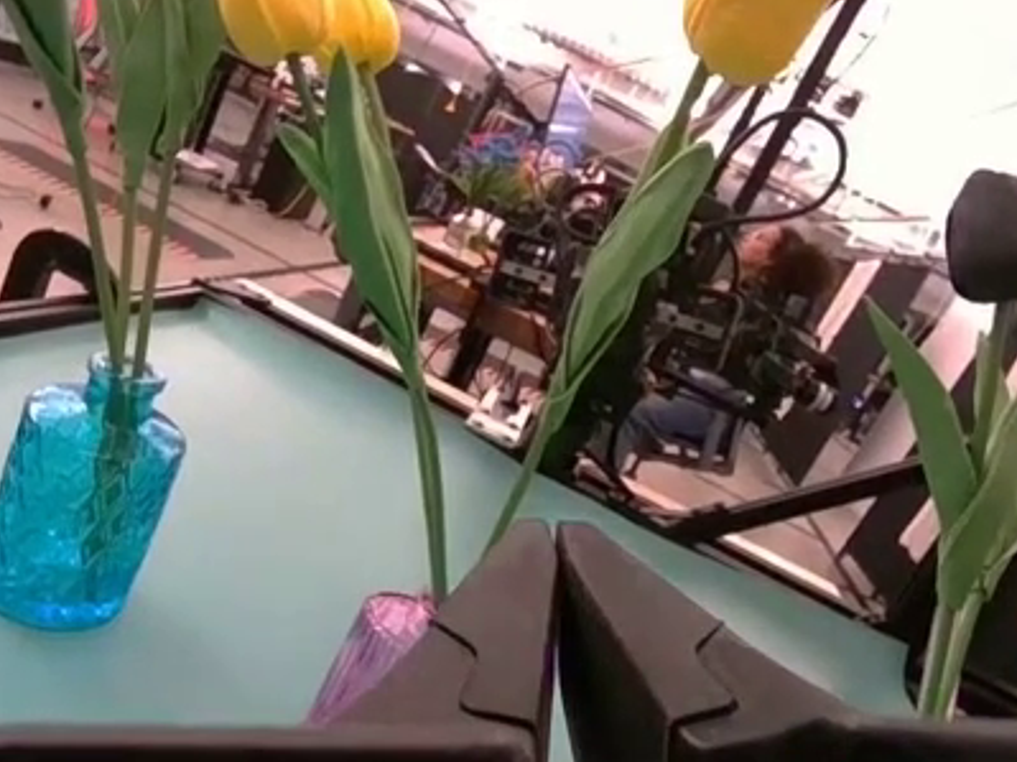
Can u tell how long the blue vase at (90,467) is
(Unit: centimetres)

11.2 cm

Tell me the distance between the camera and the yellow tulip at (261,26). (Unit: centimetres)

25.0 cm

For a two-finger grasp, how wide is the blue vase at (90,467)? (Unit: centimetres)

6.2 cm

